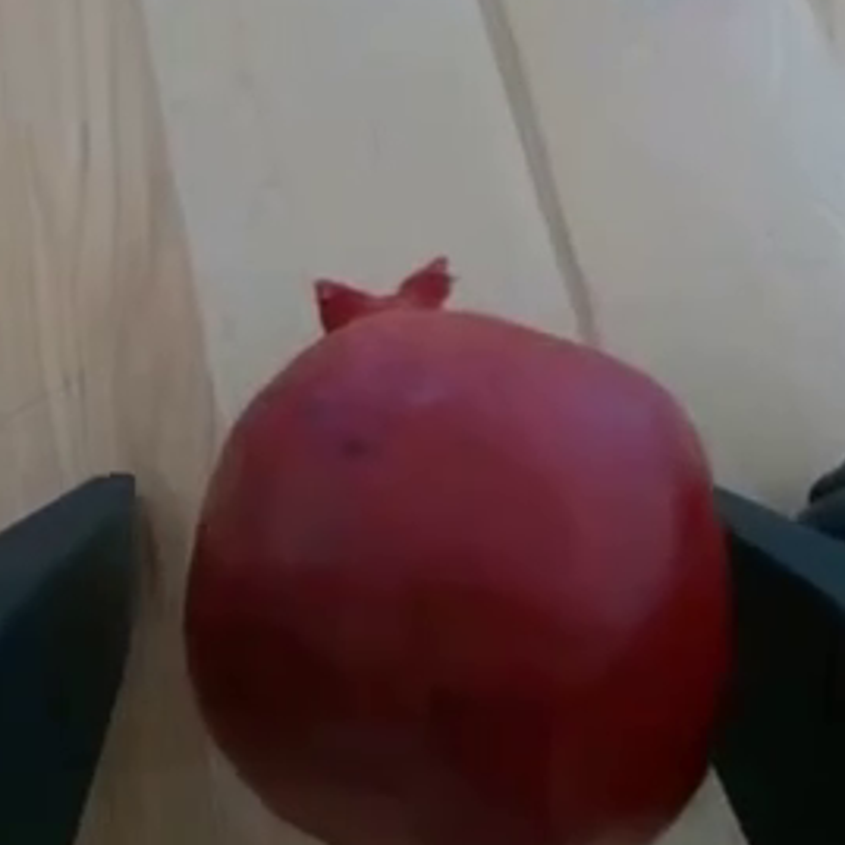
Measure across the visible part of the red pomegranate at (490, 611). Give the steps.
Actual size ~ 4.1 cm
Endpoints: (221, 460), (708, 735)
Size in pixels = sqrt((708 - 221)**2 + (735 - 460)**2) = 559 px
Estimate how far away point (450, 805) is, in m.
0.068
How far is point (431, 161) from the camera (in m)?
0.125
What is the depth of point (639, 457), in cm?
7.4
